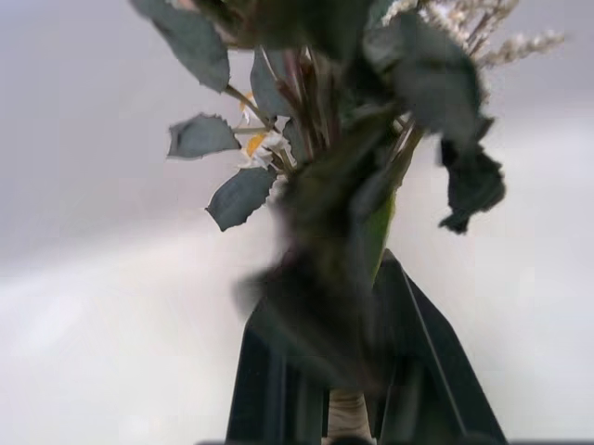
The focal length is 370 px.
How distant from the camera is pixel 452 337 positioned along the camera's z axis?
0.223ft

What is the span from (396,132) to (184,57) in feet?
0.206

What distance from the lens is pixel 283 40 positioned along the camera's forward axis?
0.078 metres

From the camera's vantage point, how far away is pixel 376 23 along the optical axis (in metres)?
0.077

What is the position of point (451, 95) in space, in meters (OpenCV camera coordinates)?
(0.030, -0.025, 0.070)

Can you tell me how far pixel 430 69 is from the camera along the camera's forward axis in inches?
2.76

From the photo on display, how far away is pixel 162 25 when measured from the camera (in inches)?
3.67

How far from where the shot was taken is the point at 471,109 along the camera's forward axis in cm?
7.0

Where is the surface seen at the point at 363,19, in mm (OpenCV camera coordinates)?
(13, -41, 72)

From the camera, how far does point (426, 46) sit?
71 mm

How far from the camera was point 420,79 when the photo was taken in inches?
2.80

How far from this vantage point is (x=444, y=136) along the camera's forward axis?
0.072m

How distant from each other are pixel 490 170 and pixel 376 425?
58 millimetres

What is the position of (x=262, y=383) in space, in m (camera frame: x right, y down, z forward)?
(-0.006, 0.027, 0.061)
